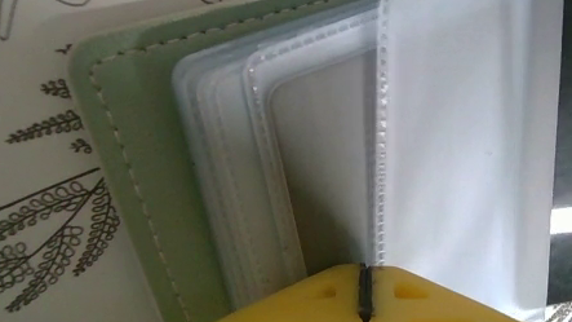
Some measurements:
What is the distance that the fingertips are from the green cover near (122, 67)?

roughly 58 mm

